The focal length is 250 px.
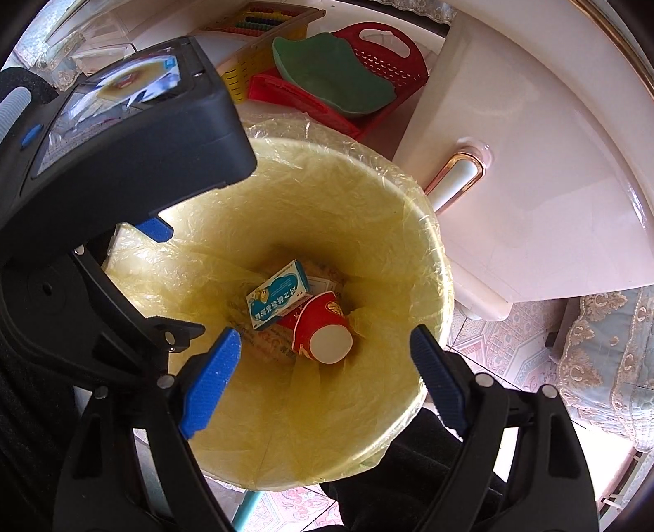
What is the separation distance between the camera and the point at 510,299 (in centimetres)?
31.0

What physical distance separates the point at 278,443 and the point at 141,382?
143mm

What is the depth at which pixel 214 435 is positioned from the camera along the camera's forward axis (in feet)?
0.514

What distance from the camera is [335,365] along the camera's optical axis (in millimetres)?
286

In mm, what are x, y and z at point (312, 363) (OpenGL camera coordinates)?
(-19, -129, -319)

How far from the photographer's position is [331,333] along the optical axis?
28.0 cm

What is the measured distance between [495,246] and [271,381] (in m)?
0.310

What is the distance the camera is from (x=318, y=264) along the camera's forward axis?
0.392 metres

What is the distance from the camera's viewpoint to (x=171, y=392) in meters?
0.062

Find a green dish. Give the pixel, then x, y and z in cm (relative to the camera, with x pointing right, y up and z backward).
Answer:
(331,77), at (0.8, 33.0, -35.6)

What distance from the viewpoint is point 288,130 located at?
153 mm

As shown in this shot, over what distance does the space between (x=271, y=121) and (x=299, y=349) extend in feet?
0.884

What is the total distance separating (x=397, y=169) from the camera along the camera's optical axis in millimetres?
155

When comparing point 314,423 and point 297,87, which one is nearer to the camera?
point 314,423

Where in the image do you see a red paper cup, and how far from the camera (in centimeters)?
[323,329], 27.9 centimeters

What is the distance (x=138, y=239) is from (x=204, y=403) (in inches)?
6.41

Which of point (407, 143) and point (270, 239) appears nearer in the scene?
point (407, 143)

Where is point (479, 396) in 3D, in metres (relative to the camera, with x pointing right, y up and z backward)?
(0.048, -0.041, -0.061)

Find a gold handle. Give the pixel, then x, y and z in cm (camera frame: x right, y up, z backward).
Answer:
(455, 176), at (10.0, 6.9, -17.1)

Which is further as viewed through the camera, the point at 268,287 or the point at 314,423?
the point at 268,287
